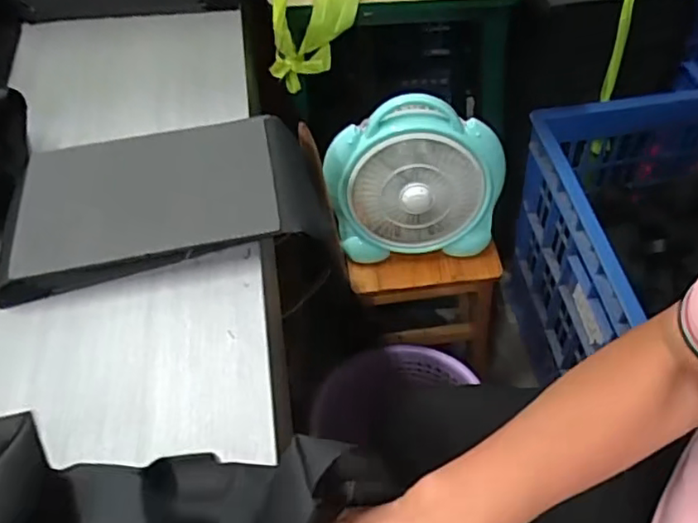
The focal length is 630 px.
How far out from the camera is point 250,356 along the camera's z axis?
1.636ft

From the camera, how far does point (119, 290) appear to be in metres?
0.55

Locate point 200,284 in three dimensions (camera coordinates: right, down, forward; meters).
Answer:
(-0.122, 0.019, 0.544)

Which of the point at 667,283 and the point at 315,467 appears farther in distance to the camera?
the point at 667,283

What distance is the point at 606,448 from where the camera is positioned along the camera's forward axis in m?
0.37

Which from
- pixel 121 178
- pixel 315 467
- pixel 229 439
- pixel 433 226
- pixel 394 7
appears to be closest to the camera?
pixel 315 467

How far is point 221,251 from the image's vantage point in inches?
22.08

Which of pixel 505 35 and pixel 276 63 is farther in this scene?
pixel 505 35

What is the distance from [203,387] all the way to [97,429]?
77 mm

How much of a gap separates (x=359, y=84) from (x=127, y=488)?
1.51 m

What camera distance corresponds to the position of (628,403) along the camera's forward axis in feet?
1.23

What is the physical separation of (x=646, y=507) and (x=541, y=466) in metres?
0.21

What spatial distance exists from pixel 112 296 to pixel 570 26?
822 mm

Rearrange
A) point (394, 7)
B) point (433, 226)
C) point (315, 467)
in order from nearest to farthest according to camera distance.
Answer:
point (315, 467) → point (394, 7) → point (433, 226)

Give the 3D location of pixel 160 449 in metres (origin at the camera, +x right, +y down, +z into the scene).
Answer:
(-0.133, 0.135, 0.466)

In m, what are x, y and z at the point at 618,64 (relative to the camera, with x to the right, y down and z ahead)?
(0.451, -0.328, 1.003)

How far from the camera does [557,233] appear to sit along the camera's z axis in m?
1.03

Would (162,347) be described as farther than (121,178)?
No

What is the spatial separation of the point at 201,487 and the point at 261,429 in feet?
0.41

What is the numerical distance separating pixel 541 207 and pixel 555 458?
0.79 meters

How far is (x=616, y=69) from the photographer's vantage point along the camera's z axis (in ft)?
3.31

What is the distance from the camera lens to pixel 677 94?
100.4cm

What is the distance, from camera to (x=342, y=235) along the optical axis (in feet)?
2.92
